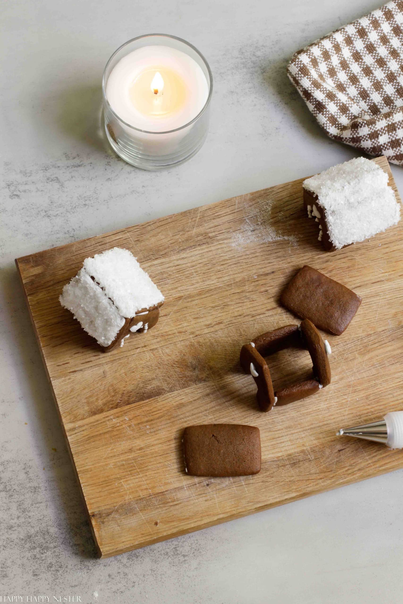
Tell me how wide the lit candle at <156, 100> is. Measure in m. Around 0.077m, I'd say.
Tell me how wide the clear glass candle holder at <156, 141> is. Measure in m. Around 0.078m, I'd say.
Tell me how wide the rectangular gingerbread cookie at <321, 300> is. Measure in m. Around 0.034m, I'd say.
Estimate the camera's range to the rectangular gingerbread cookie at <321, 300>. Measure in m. 0.599m or so.
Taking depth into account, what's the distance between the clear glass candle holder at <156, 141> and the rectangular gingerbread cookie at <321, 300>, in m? About 0.166m apart.
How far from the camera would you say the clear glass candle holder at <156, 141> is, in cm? The clear glass candle holder at <156, 141> sits about 59.9cm away.
